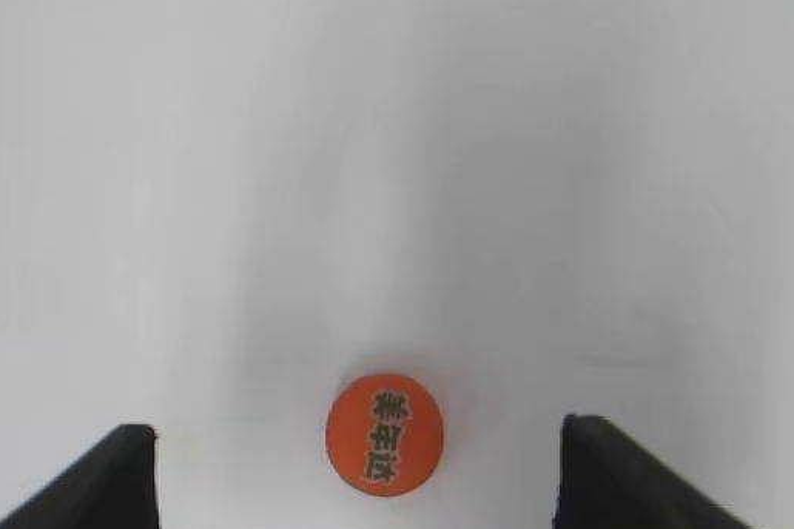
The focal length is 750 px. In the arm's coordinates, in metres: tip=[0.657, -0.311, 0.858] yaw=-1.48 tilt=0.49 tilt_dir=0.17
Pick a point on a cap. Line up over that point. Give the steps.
Cap: at (387, 432)
Spot straight below the gripper: (365, 450)
Offset right in the image ≈ 0.005 m
Offset up in the image ≈ 0.005 m
Image right, in the arm's axes = (cos(yaw), sin(yaw)) = (cos(-1.48), sin(-1.48)) = (0.091, -0.996)
Image up, in the arm's axes = (-sin(yaw), cos(yaw)) = (0.996, 0.091)
Move = offset right × image right + offset up × image up = 0.005 × (0.091, -0.996) + 0.005 × (0.996, 0.091) = (0.005, -0.005) m
Goal = tip + move = (0.657, -0.311) + (0.005, -0.005) = (0.662, -0.316) m
Distance to move = √(0.005² + (-0.005)²) = 0.007 m
Lined up to begin with (within 0.02 m)? 0.007 < 0.02, so yes
